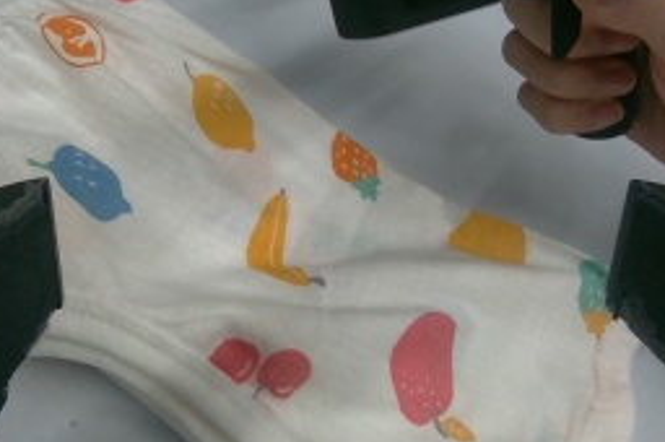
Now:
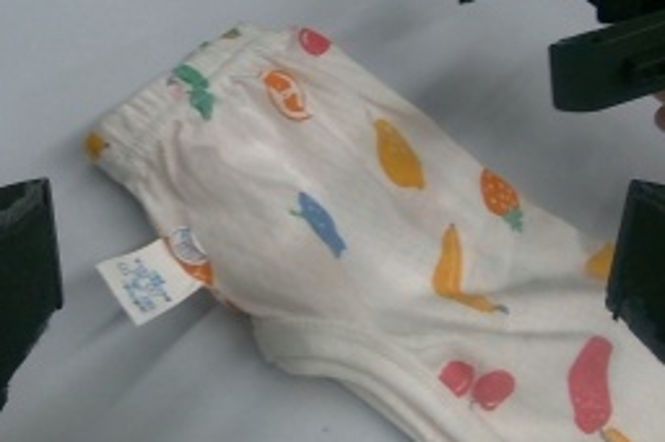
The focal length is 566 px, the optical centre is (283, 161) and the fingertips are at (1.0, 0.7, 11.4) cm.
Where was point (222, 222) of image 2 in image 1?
out of view
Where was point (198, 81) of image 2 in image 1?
out of view
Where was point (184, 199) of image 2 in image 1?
out of view
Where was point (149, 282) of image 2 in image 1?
out of view
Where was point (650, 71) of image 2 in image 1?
out of view
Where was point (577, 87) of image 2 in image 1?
[358, 5]
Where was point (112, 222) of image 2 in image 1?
out of view
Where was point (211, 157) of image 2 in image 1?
out of view
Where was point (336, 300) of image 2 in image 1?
[70, 264]
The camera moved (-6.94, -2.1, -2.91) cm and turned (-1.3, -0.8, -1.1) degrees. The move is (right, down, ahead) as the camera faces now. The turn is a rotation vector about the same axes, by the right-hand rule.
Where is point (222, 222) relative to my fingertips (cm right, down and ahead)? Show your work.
Match in image 1: out of view, so can't triangulate
Estimated depth ≈ 18.6 cm
Right of the camera = (x - centre x) × depth / focal length = (222 - 283) × 18.6 / 566 = -2.0 cm
Down from the camera = (y - centre y) × depth / focal length = (222 - 161) × 18.6 / 566 = 2.0 cm
From the fingertips = (right, down, depth) - fingertips = (-2.0, 2.0, 18.6) - (1.0, 0.7, 11.4) = (-3.0, 1.3, 7.2) cm
Between the fingers? no
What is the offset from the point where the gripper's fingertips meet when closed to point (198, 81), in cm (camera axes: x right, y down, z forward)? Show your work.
Match in image 1: out of view, so can't triangulate
Estimated depth ≈ 20.3 cm
Right of the camera = (x - centre x) × depth / focal length = (198 - 283) × 20.3 / 566 = -3.0 cm
Down from the camera = (y - centre y) × depth / focal length = (81 - 161) × 20.3 / 566 = -2.9 cm
From the fingertips = (right, down, depth) - fingertips = (-3.0, -2.9, 20.3) - (1.0, 0.7, 11.4) = (-4.0, -3.6, 8.9) cm
Between the fingers? no
